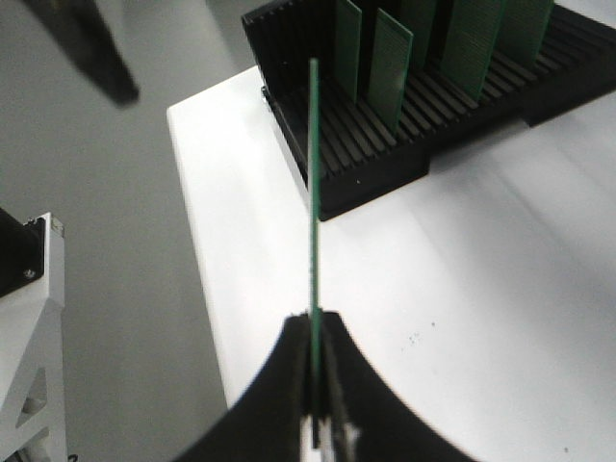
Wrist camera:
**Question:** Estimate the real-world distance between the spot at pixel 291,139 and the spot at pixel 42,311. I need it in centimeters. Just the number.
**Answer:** 25.4

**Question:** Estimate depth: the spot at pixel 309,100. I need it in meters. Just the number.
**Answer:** 0.431

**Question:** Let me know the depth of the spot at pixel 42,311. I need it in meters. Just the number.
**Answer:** 0.399

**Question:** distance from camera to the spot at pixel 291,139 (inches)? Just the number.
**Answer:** 16.1

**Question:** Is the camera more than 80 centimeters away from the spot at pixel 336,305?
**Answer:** Nope

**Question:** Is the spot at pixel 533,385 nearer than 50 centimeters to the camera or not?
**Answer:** Yep

